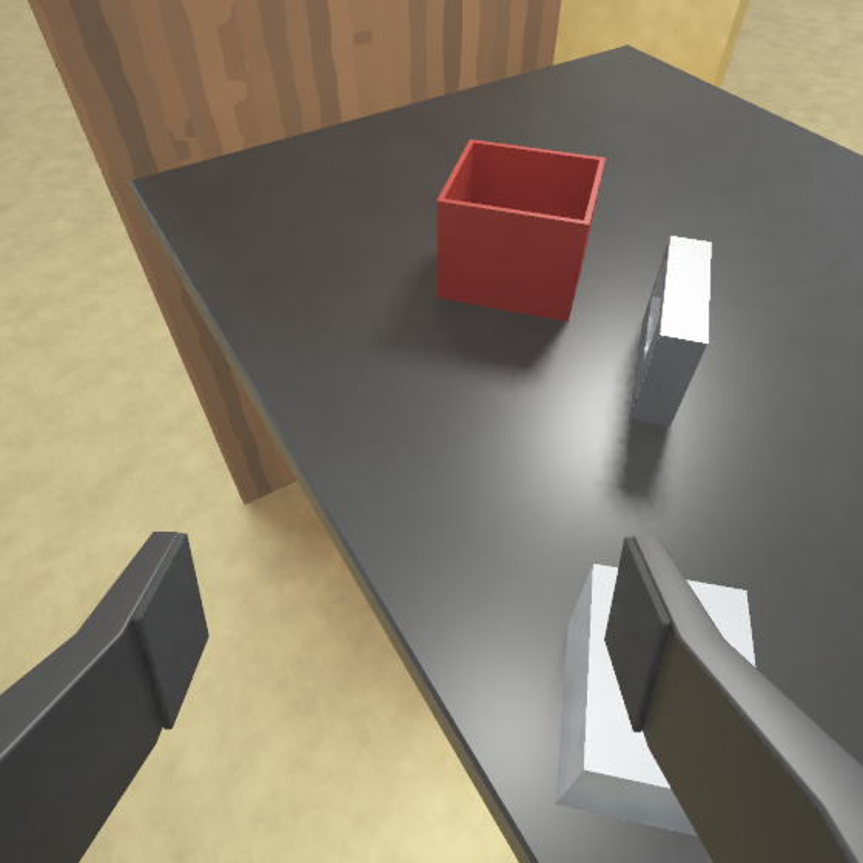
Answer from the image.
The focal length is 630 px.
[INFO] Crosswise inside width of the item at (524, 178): 7.0 centimeters
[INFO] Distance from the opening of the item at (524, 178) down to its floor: 6.6 centimeters
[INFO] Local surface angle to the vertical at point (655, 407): 0°
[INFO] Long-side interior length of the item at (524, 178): 8.0 centimeters
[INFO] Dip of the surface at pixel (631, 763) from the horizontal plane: 0°
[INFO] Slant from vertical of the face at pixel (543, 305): 0°
